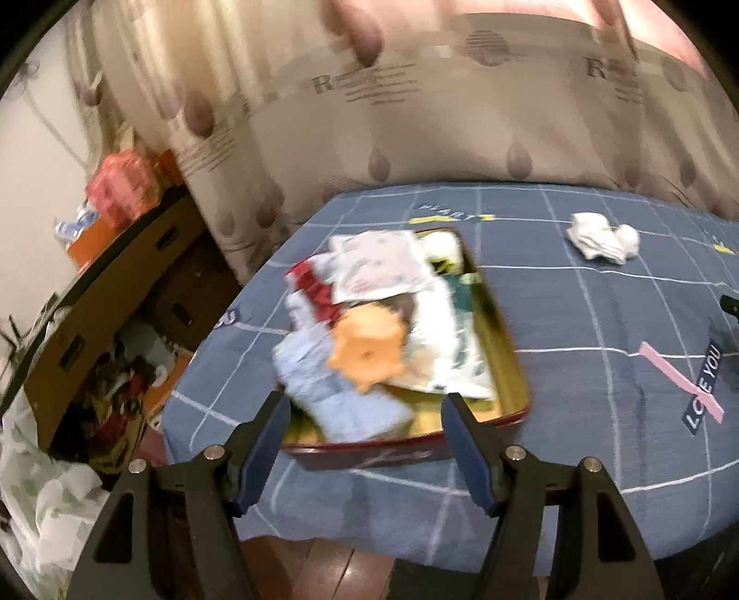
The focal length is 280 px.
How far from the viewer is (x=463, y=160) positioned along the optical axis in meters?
0.457

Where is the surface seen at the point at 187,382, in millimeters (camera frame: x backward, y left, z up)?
(-308, 228, -83)

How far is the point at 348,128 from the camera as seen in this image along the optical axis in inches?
19.43

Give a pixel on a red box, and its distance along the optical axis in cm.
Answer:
(431, 446), 15.5 cm

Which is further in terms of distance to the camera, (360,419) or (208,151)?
(208,151)

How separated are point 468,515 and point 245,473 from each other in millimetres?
152

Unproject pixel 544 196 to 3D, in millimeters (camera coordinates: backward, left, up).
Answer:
(-400, -324, 220)

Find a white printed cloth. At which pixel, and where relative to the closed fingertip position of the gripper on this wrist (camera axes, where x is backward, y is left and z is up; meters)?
(379, 267), offset (-0.109, -0.013, 0.078)

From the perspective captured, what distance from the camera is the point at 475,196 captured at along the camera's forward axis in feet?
1.481

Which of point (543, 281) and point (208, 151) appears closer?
point (543, 281)

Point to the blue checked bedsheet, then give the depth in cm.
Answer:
(577, 323), 21.6 cm

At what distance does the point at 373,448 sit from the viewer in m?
0.158

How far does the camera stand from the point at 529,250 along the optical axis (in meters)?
0.312

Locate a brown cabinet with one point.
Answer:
(106,286)

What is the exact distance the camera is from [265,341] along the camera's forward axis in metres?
0.328

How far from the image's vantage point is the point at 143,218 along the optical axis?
575 mm

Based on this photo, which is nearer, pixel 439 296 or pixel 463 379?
pixel 463 379

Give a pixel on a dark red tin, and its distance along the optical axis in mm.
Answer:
(508, 378), 179 mm

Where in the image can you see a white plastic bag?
[41, 498]

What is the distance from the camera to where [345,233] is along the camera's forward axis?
0.471 m

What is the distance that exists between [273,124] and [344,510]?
67.1 centimetres

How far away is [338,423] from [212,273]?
2.727ft

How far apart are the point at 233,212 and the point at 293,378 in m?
0.600
